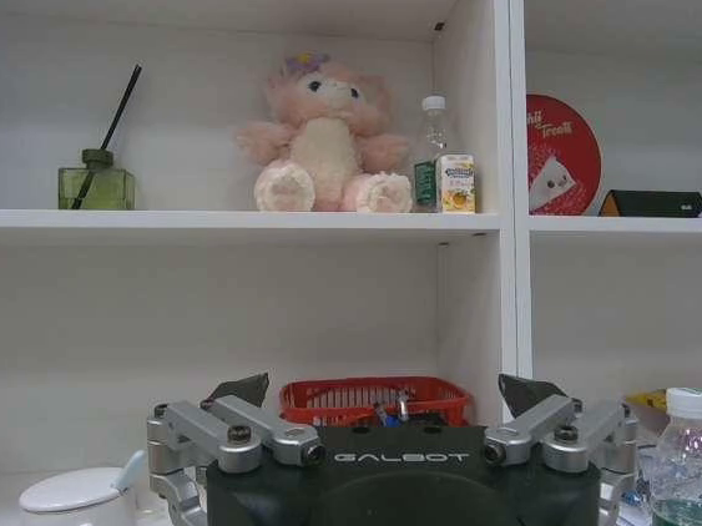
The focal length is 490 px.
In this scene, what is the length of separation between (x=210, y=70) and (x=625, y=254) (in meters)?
0.768

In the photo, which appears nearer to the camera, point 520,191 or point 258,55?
point 520,191

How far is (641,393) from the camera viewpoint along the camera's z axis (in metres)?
0.847

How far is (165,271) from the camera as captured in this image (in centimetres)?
73.7

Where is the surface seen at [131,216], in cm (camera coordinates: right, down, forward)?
(-22.8, -4.8, 51.0)

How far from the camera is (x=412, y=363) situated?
2.586 feet

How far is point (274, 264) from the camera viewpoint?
2.496 feet

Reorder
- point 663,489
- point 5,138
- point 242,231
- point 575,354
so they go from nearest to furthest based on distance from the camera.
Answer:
1. point 663,489
2. point 242,231
3. point 5,138
4. point 575,354

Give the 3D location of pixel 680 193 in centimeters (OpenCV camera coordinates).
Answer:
(53.9, -11.3, 78.2)

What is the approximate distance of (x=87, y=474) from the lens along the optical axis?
431 mm

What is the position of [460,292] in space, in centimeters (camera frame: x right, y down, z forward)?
(15.7, 4.2, 69.3)

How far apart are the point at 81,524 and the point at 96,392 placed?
0.376m

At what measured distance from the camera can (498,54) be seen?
1.899ft

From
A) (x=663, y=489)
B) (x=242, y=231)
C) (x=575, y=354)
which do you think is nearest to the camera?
(x=663, y=489)

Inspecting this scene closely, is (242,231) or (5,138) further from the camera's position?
(5,138)

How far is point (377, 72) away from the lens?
0.800m

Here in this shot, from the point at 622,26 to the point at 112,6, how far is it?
2.538ft

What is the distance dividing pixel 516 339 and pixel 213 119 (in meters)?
0.548

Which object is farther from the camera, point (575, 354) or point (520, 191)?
point (575, 354)

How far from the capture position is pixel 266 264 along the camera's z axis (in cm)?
75.9

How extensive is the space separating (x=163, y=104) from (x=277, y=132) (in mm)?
209

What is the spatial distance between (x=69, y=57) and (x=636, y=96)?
944mm

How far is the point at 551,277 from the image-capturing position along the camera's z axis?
32.78 inches
